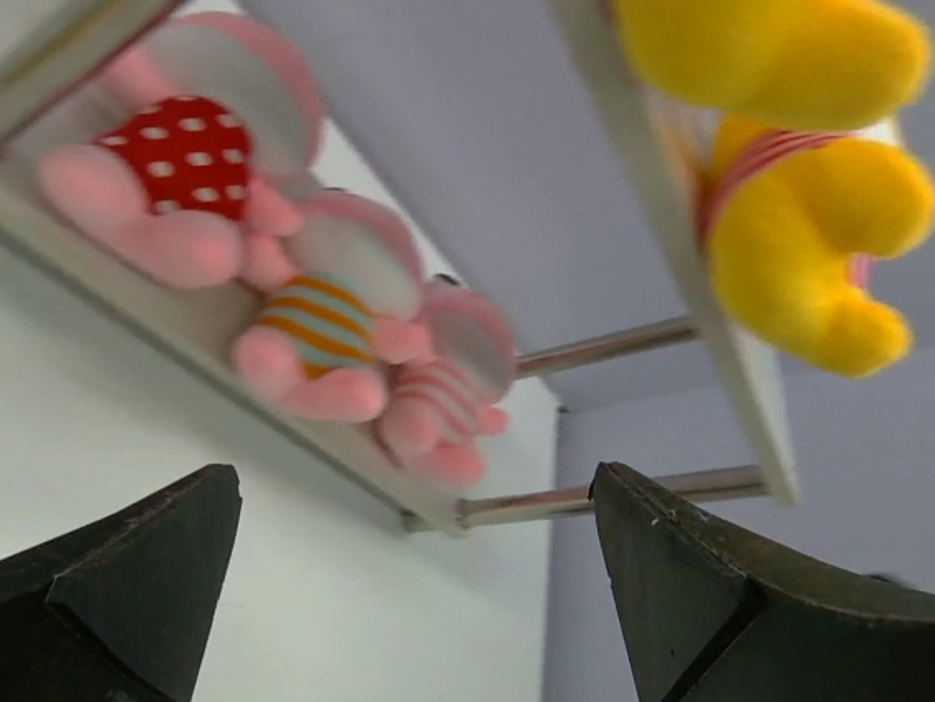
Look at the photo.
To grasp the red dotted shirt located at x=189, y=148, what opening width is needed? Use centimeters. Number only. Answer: 7.1
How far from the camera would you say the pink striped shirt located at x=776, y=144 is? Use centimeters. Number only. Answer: 26.3
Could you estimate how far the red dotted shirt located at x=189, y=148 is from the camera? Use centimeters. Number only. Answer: 32.7
